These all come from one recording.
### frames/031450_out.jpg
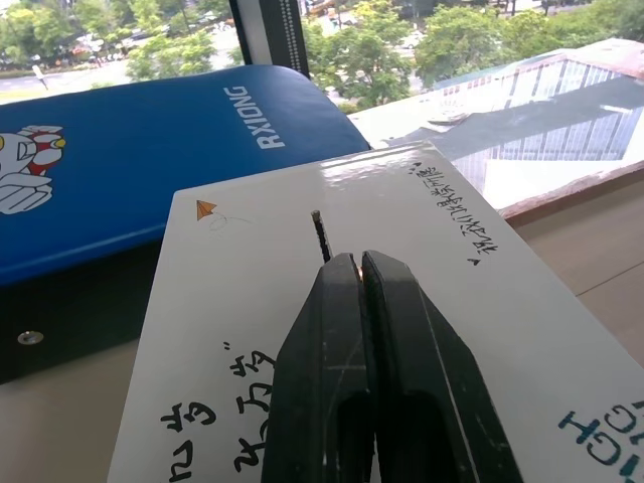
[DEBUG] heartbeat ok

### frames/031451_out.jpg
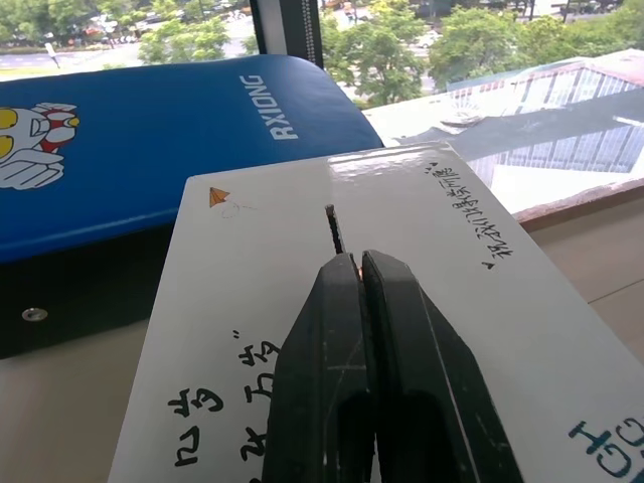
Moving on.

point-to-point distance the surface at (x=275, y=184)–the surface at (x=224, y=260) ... 4.5 centimetres
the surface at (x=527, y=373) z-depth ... 9.9 centimetres
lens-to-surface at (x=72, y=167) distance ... 21.1 centimetres
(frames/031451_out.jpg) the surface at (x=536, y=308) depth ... 11.5 centimetres
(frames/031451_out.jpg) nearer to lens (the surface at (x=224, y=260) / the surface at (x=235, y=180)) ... the surface at (x=224, y=260)
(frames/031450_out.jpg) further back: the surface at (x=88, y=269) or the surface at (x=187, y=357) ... the surface at (x=88, y=269)
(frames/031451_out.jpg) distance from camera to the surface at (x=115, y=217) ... 19.4 centimetres
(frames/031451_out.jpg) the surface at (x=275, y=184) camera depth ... 16.0 centimetres
